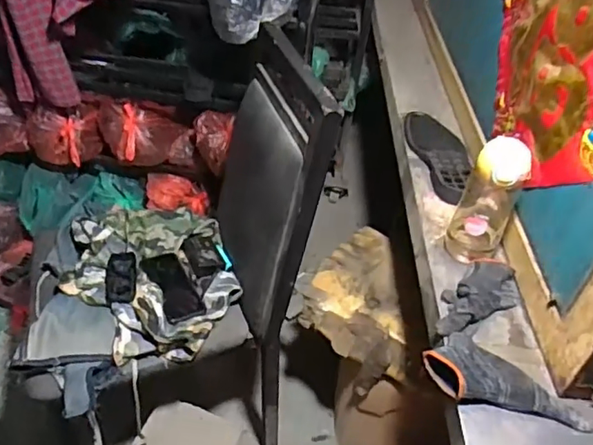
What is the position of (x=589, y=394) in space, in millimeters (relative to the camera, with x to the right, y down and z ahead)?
(343, 202, 658)

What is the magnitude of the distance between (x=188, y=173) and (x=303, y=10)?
618 mm

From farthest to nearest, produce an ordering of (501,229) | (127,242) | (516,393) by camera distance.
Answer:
(127,242) > (501,229) > (516,393)

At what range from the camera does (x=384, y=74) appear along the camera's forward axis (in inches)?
55.73

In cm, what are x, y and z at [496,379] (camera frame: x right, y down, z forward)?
(23.7, 18.6, 66.0)

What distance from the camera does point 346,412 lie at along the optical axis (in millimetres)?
1253

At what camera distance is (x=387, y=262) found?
124.2 cm

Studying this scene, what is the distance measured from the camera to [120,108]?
1.514 meters

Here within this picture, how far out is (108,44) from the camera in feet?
5.309

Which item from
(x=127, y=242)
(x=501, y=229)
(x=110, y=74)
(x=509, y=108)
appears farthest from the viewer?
(x=110, y=74)

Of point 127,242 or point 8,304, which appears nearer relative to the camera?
point 127,242

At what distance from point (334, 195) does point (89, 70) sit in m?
1.004

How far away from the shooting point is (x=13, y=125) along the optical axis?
149.9cm

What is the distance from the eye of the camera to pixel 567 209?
0.701m

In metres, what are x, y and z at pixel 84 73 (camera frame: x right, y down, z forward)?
(-0.661, -0.464, 1.636)

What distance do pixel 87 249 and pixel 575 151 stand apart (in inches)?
34.29

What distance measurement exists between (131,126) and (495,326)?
1128 millimetres

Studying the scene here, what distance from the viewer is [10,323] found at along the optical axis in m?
1.493

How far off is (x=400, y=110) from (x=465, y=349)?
2.226ft

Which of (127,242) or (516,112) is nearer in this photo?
(516,112)

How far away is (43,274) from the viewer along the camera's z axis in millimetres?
1058

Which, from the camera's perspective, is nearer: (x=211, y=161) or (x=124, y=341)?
(x=124, y=341)

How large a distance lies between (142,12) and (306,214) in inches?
41.29
